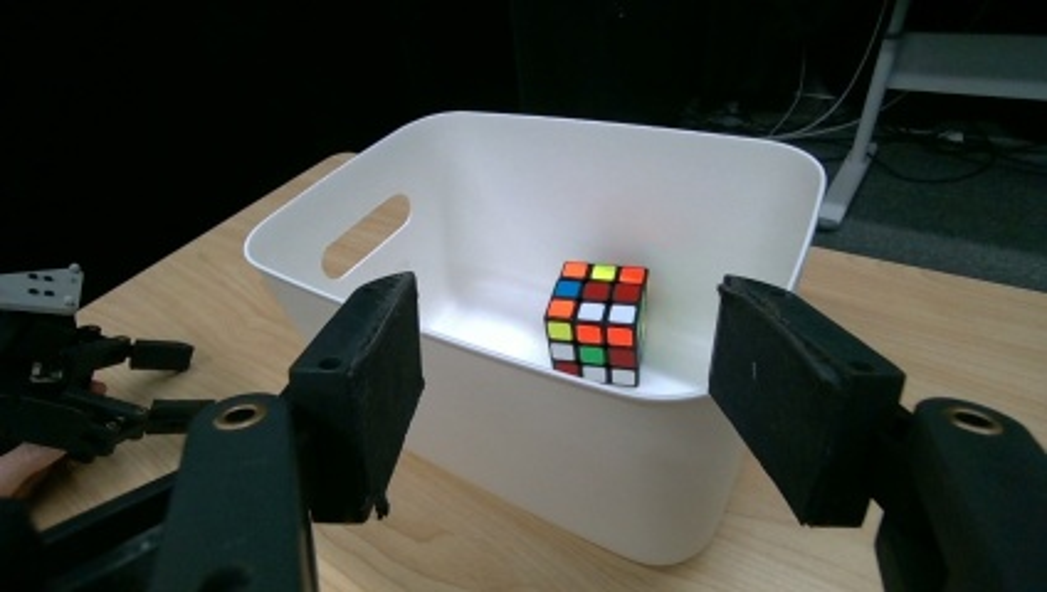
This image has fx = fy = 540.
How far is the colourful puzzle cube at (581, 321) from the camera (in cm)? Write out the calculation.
Real span ≈ 5.7 cm
Opposite edges: (546, 318), (642, 327)
Apparent span = √((642 − 546)² + (327 − 318)²) = 96 px
Depth = focal length × real span ÷ apparent span = 540 × 5.7 ÷ 96 = 32.1 cm
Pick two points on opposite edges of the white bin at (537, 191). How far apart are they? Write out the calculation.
Real span ≈ 21.9 cm
Opposite edges: (455, 472), (567, 119)
Apparent span = √((567 − 455)² + (472 − 119)²) = 370 px
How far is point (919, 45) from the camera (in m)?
1.42
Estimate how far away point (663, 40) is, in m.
1.71
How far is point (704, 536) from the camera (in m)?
0.25
